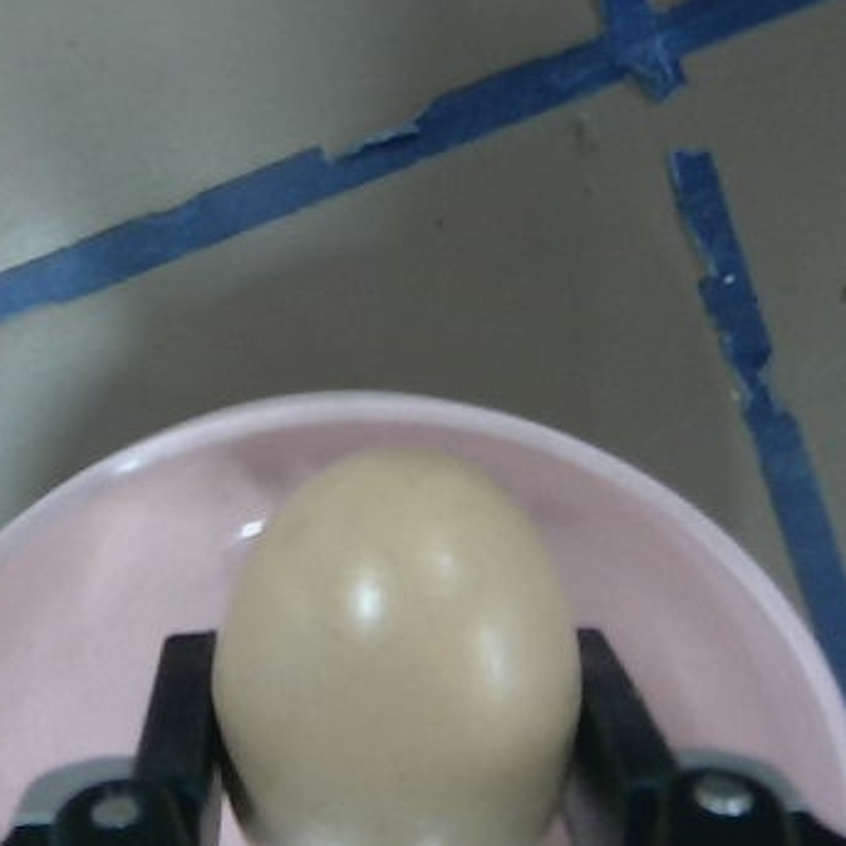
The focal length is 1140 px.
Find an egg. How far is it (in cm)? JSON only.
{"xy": [397, 660], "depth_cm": 13.2}
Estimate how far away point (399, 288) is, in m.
0.22
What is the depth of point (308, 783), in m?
0.13
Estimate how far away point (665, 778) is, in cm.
11.7
